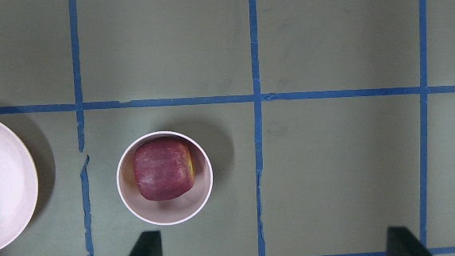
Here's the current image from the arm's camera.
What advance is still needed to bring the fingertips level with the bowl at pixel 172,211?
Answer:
311 millimetres.
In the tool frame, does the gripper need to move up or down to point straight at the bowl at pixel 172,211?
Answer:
Down.
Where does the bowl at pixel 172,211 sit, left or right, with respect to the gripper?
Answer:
Left.
